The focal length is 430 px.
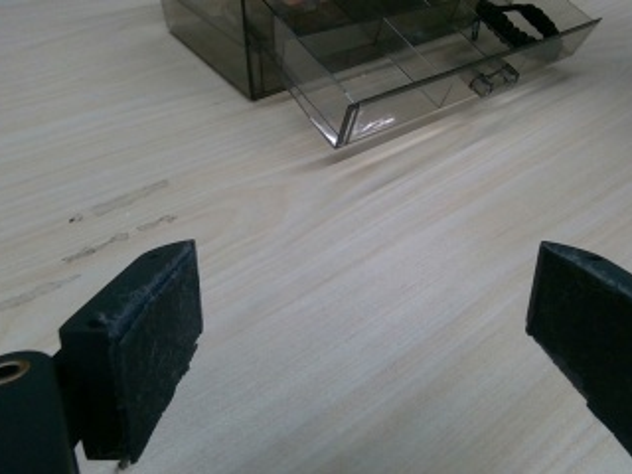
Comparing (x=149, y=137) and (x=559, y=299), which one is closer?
(x=559, y=299)

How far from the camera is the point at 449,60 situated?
0.329 metres

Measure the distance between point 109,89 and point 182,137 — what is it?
75 mm

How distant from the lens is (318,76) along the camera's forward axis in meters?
0.221

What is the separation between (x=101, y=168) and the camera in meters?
0.235

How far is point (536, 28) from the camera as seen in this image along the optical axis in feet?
1.039

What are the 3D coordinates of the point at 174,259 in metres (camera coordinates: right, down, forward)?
(-0.028, 0.004, 0.085)

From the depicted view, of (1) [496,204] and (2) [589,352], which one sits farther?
(1) [496,204]

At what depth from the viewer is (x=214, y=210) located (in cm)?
21.8

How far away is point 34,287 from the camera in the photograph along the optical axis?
186 millimetres

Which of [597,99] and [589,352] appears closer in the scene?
[589,352]

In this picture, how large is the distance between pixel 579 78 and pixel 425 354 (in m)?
0.278

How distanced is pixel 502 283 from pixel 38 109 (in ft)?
0.937

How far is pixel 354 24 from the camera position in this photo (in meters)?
0.298

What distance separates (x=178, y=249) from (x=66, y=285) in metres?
0.127

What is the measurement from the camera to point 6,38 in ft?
1.062

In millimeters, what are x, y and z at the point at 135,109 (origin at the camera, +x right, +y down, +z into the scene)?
(-114, -80, 272)
